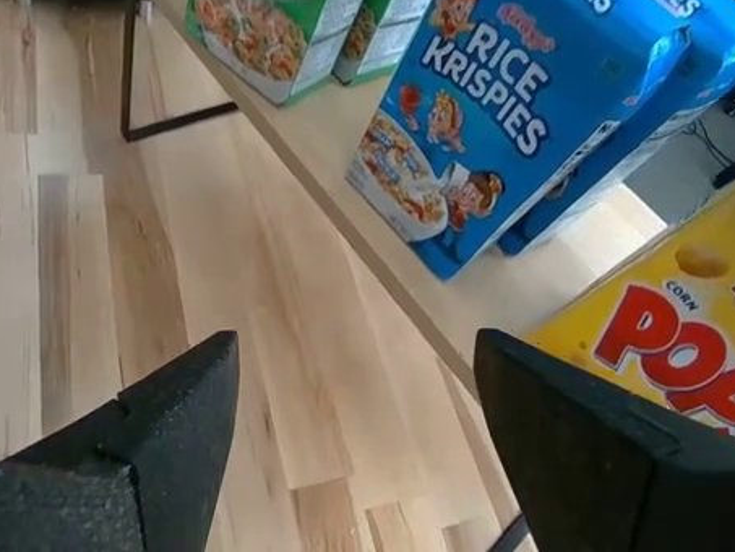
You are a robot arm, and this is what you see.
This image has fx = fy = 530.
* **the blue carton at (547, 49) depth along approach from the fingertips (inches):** 3.4
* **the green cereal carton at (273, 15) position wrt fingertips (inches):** left by 1.2, then up by 3.0, then forward by 6.8
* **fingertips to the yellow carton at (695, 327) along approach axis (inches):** 1.5
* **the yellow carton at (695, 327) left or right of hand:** right
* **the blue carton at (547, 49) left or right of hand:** right
